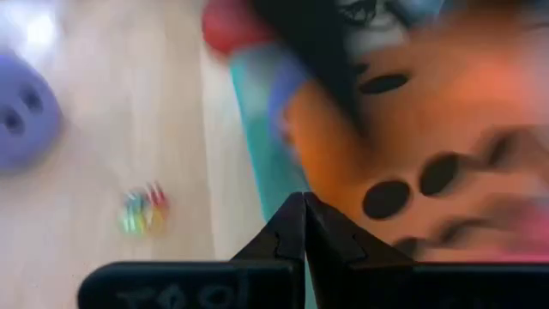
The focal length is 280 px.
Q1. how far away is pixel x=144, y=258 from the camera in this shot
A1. 8.0 inches

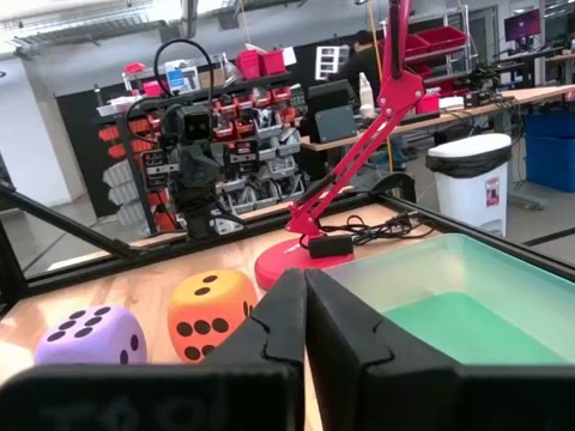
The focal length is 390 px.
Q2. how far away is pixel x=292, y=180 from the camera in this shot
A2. 93.4 inches

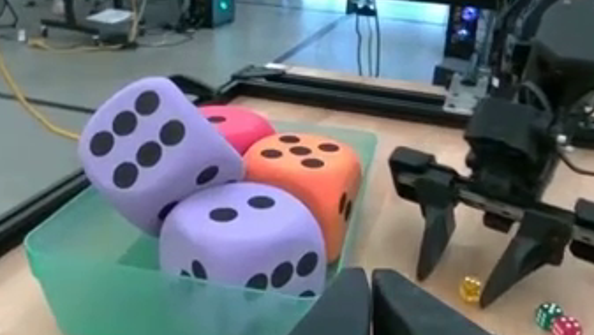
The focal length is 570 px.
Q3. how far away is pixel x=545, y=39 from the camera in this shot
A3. 15.5 inches

